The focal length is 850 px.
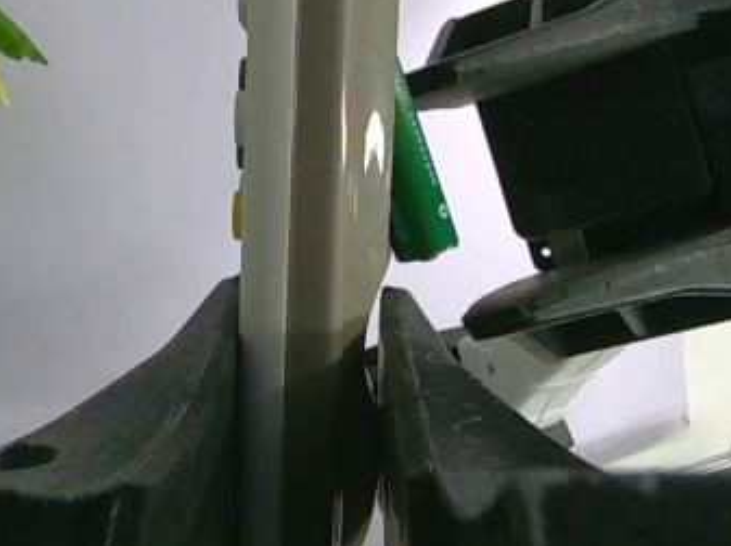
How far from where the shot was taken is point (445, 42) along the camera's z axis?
0.193m

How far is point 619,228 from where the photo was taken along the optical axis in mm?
214

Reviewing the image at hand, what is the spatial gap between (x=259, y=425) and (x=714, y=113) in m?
0.143

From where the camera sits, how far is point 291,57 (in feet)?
0.349

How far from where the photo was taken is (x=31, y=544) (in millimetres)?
48

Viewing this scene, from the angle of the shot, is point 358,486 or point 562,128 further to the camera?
point 562,128

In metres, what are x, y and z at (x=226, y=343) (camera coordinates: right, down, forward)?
(-0.018, 0.009, 0.113)

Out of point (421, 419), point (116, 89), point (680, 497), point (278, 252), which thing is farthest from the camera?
point (116, 89)

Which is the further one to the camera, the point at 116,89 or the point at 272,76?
the point at 116,89

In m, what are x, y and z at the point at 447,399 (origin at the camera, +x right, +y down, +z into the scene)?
(0.009, 0.014, 0.094)

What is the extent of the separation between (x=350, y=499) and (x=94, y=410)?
0.150ft

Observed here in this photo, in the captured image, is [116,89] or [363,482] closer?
[363,482]

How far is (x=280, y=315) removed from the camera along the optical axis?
0.113 meters

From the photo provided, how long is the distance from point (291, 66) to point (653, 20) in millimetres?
97

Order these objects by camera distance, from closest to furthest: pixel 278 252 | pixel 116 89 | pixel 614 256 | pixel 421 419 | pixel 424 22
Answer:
pixel 421 419
pixel 278 252
pixel 614 256
pixel 116 89
pixel 424 22

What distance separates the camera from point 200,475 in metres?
0.090

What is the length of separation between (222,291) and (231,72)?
0.662 m

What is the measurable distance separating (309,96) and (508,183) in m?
0.120

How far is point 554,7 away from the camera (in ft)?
0.649

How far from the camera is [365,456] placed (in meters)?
0.127

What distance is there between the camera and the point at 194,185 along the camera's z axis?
0.769m

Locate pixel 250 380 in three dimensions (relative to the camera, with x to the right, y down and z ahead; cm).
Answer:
(-1.5, 1.4, 11.5)

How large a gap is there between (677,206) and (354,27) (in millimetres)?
128
